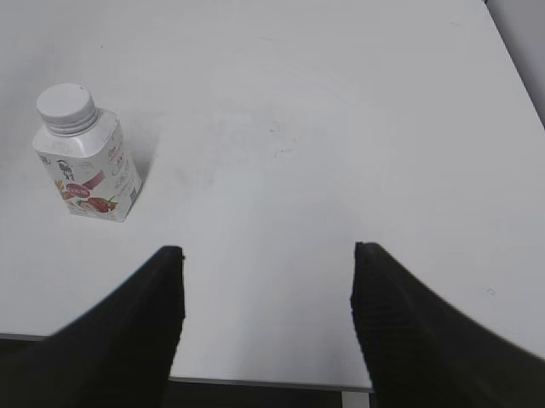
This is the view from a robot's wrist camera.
**Question:** What's the bottle's width?
**Answer:** roughly 0.064 m

**Question:** camera to the bottle distance pls
**Answer:** roughly 0.325 m

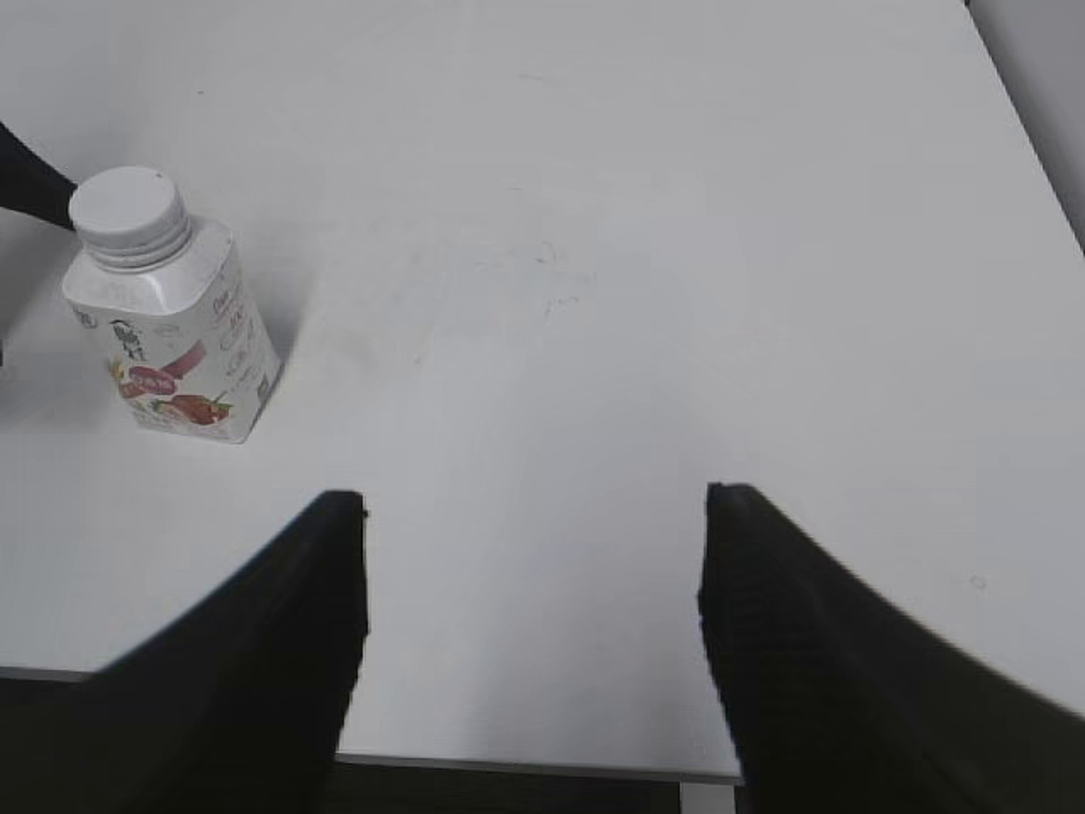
**Question:** camera to the bottle distance pls
**Answer:** roughly 0.318 m

